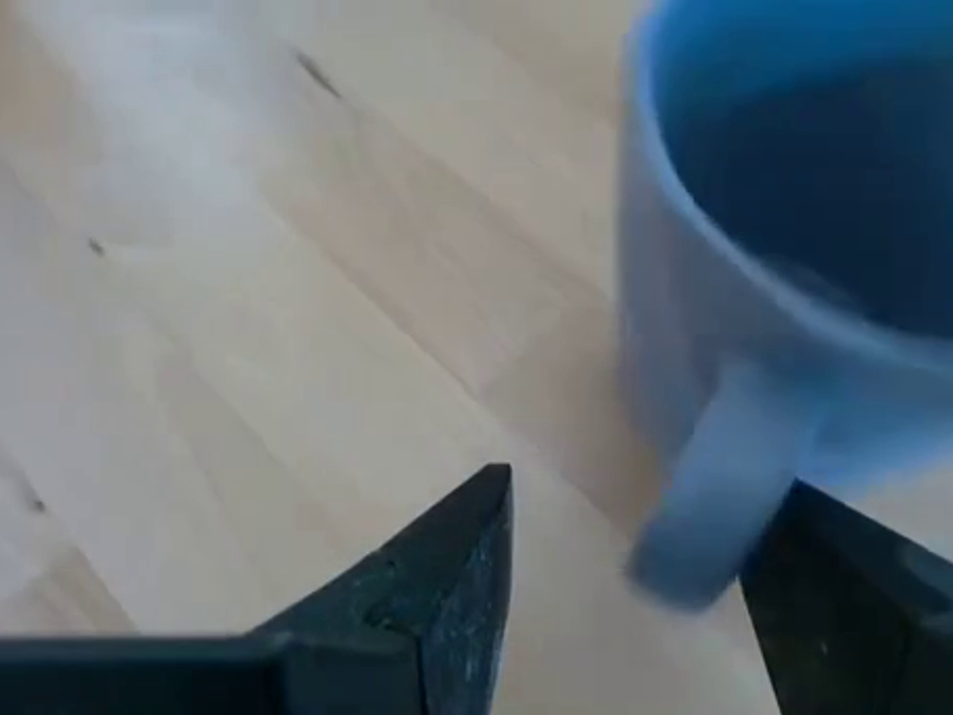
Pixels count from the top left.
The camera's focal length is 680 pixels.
On the horizontal axis of the image, the white handle is positioned relative to the gripper on the right.
toward the white handle, the camera-relative depth direction for the mug: closer
Moving the mug over to the white handle requires a horizontal shift in the frame to the left.
